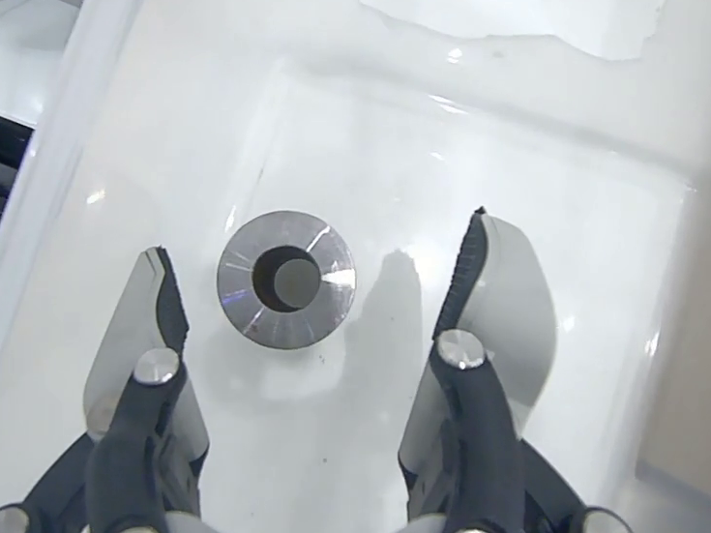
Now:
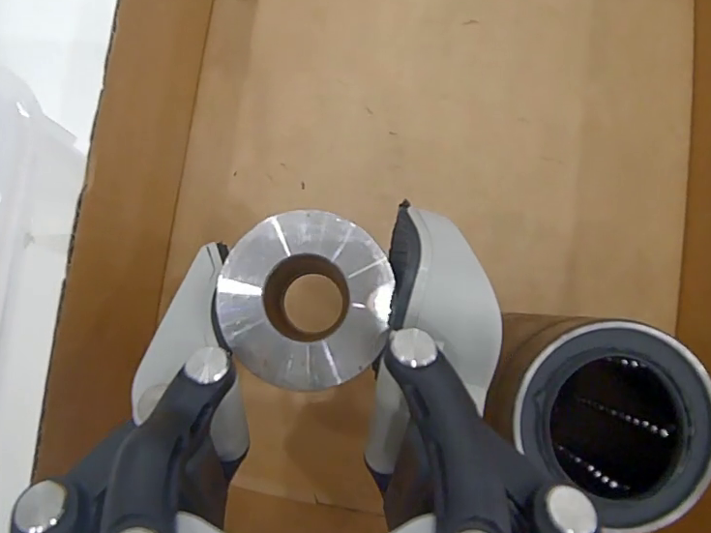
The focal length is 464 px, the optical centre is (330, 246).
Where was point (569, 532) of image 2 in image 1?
on the gripper
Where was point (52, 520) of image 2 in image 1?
on the gripper
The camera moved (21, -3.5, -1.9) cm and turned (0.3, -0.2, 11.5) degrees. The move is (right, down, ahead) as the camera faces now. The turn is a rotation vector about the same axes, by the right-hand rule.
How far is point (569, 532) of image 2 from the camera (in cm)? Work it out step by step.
Match in image 1: it moves with the camera, so can't triangulate
Depth by eye ≈ 6.6 cm
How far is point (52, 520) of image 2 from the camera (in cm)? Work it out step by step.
Match in image 1: it moves with the camera, so can't triangulate
Depth by eye ≈ 6.6 cm
